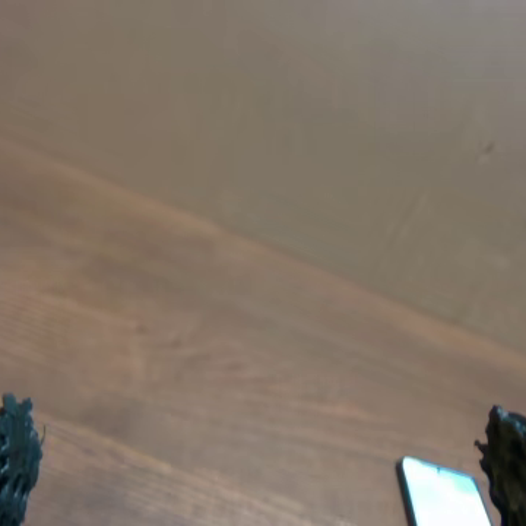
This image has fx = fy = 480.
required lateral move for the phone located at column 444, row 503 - Right.
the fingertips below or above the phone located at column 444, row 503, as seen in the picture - Above.
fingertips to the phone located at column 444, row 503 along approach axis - 18.8 cm.
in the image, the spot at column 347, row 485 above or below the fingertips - Below.
